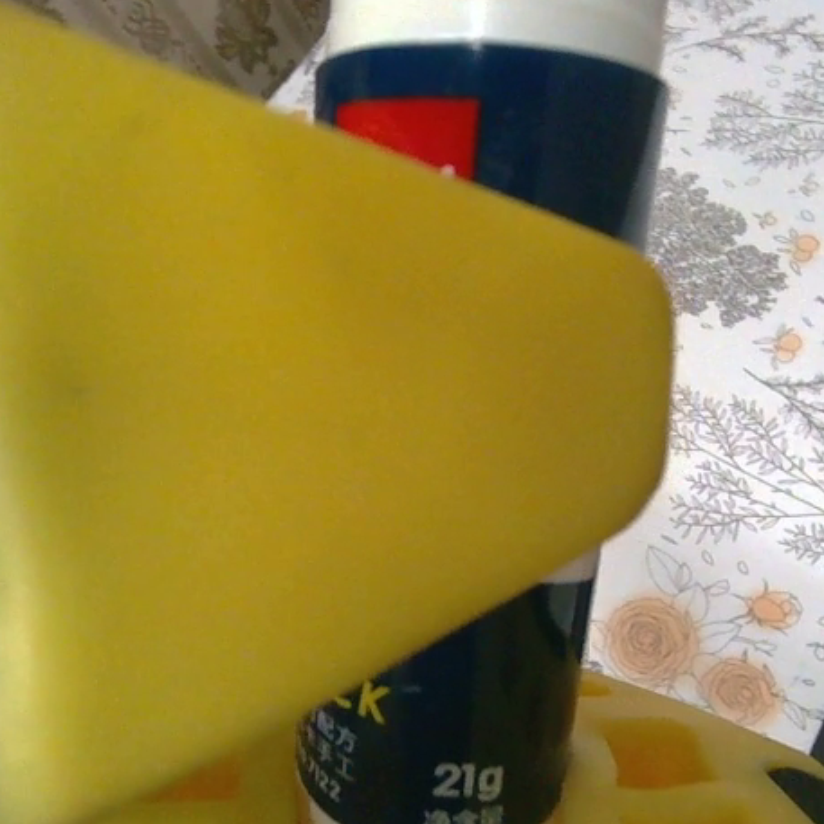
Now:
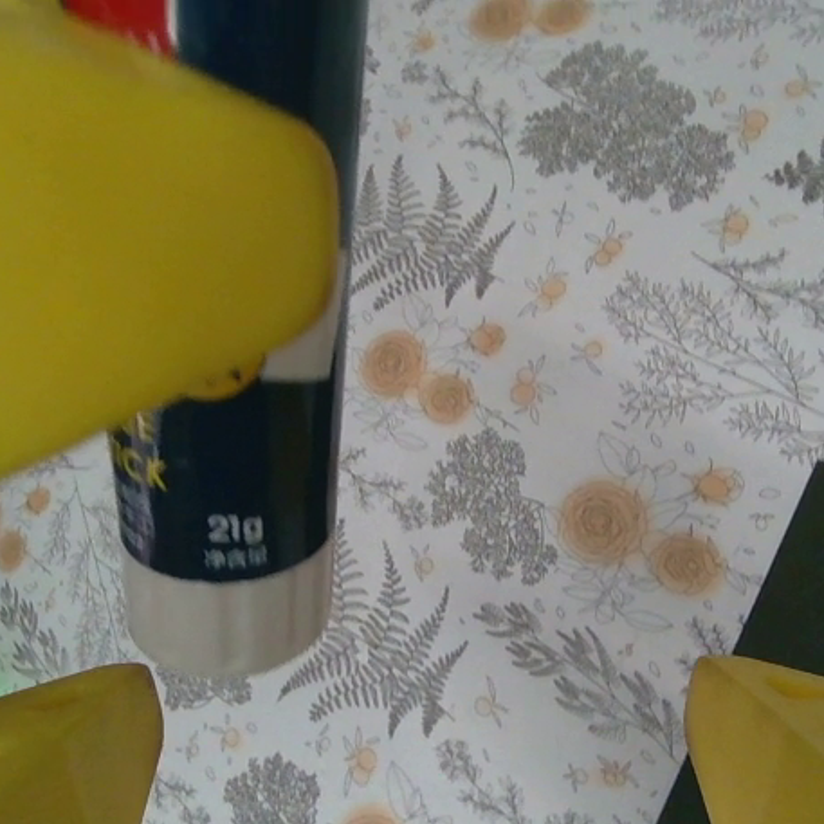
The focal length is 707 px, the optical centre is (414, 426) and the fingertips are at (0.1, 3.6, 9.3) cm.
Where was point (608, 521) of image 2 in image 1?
[657, 640]
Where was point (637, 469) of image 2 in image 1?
[688, 587]
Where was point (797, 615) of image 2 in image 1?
out of view
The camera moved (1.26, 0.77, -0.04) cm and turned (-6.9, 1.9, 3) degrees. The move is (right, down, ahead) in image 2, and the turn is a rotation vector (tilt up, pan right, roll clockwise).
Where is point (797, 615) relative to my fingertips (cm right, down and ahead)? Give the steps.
Match in image 1: out of view, so can't triangulate
Depth by eye ≈ 29.5 cm
Right of the camera ≈ 16.2 cm
Down from the camera ≈ 8.0 cm
From the fingertips = (right, down, depth) − fingertips = (16.2, 8.0, 29.5) − (0.1, 3.6, 9.3) = (16.1, 4.4, 20.2) cm
If I closed now, would that point be between the fingertips? no
